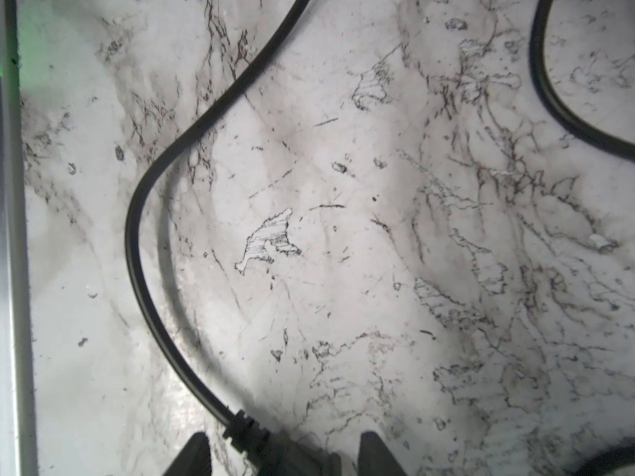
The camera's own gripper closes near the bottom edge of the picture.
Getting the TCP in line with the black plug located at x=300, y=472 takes 4 millimeters right and 14 millimeters down.
